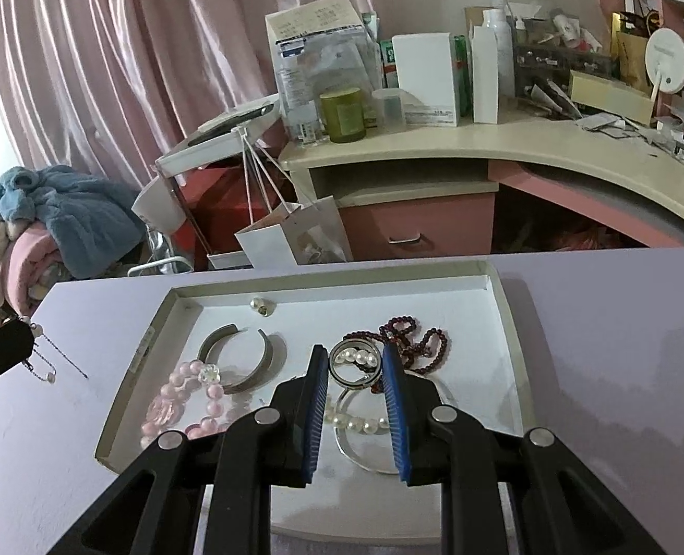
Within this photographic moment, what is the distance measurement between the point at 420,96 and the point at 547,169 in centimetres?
26.7

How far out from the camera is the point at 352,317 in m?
0.25

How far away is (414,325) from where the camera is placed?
8.89 inches

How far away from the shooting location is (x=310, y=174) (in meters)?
0.55

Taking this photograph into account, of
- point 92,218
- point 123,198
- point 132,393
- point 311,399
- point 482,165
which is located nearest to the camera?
point 311,399

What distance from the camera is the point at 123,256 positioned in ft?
3.10

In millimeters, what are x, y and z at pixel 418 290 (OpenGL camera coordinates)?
(60, -10, -250)

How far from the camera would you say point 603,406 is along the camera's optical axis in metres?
0.14

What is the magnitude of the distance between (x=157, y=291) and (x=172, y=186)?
1.046 ft

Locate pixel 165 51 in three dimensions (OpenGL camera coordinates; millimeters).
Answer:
(-520, 647, -651)

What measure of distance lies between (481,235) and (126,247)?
1.08 meters

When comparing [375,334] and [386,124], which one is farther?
[386,124]

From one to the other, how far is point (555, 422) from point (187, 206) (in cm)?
68.9

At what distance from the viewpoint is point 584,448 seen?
131mm

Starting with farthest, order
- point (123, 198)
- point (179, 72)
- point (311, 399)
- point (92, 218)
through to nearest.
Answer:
1. point (123, 198)
2. point (92, 218)
3. point (179, 72)
4. point (311, 399)

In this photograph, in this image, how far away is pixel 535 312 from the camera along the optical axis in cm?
21.2

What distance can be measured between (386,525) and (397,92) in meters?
0.62

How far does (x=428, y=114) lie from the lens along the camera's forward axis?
54.2 cm

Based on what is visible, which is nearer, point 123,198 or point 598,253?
point 598,253

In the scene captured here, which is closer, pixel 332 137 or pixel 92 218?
pixel 332 137

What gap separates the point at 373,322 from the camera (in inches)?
9.53

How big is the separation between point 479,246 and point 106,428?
70.0 centimetres

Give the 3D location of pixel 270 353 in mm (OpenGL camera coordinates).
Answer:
(-55, -58, -240)
